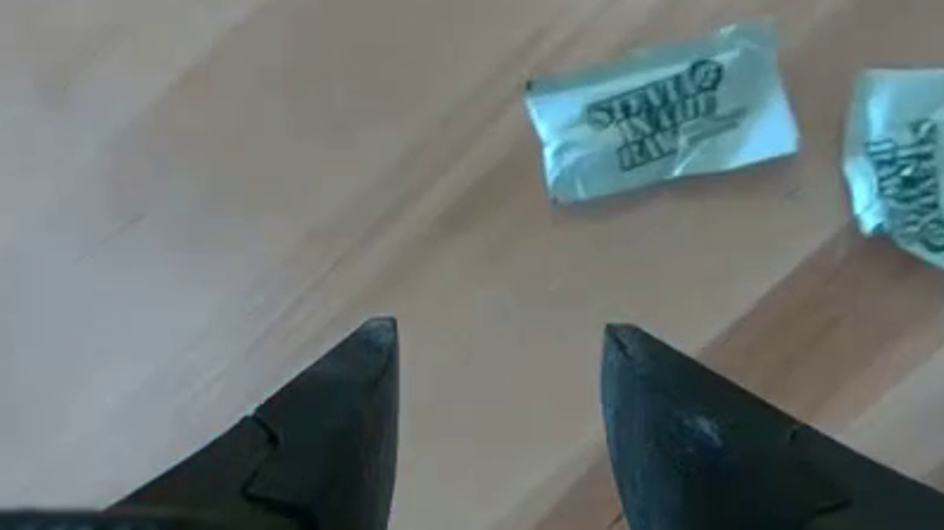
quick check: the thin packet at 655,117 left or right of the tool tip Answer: Right, as far as I can tell.
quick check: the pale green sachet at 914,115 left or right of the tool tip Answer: Right, as far as I can tell.
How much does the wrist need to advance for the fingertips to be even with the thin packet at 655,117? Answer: Something like 8.1 centimetres.
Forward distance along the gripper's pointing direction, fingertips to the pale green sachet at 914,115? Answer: Roughly 8.6 centimetres.
